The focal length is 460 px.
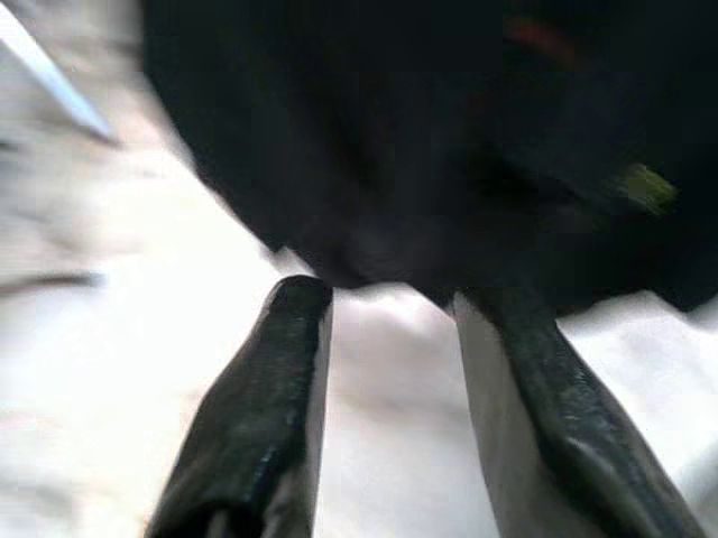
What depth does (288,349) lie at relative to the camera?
65 mm

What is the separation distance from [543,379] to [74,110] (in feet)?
3.73

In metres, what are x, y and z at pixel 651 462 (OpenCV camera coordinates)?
(0.037, 0.026, 0.058)

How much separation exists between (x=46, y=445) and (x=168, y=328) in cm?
27.6

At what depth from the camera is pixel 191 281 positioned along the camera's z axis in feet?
2.75

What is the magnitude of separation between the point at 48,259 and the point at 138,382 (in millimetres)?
319

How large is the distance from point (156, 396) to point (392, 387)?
40.7 centimetres

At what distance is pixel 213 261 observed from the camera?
0.85 m

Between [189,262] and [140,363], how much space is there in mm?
199

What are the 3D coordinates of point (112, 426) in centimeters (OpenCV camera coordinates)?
(-43.0, 27.4, 76.5)

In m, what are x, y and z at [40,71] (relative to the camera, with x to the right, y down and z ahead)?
(-0.637, -0.386, 0.882)

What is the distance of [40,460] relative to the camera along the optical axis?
756mm

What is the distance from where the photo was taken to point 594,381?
6.2cm

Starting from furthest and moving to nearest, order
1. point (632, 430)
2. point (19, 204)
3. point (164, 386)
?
point (19, 204), point (164, 386), point (632, 430)

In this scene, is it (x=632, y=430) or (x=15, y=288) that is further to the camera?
(x=15, y=288)

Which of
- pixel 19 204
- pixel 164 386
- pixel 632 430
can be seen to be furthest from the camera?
pixel 19 204

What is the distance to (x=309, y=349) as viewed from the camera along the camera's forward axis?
0.214 feet

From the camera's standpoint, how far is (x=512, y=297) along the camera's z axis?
0.08m

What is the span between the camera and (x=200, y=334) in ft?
2.63

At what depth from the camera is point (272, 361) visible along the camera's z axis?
0.205 ft

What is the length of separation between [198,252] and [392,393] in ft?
1.47

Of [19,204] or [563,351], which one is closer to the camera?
[563,351]

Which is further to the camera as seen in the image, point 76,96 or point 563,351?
point 76,96
